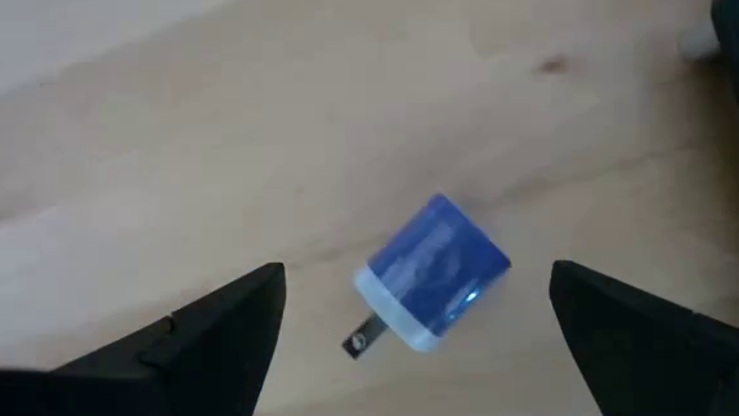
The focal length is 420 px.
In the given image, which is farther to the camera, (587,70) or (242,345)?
(587,70)

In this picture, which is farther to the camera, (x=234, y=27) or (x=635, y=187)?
(x=234, y=27)

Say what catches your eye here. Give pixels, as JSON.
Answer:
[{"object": "blue plug-shaped block", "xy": [431, 274]}]

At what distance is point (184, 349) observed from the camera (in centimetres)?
6.4

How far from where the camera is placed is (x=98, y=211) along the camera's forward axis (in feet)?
0.523

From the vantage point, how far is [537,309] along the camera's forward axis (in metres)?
0.132

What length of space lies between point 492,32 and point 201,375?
0.411ft

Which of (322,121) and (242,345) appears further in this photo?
(322,121)

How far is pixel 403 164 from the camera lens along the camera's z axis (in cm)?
13.9

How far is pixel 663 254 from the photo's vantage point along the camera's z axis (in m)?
0.125

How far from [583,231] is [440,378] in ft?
0.217

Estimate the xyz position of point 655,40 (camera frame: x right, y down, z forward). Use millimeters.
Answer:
(88, -51, 124)

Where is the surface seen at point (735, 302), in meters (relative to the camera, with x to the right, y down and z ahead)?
(0.110, 0.028, 0.121)

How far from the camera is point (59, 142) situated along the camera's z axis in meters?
0.162

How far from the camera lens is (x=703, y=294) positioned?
4.83 inches

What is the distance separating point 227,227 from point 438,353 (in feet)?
0.279

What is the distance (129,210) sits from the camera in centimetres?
15.7
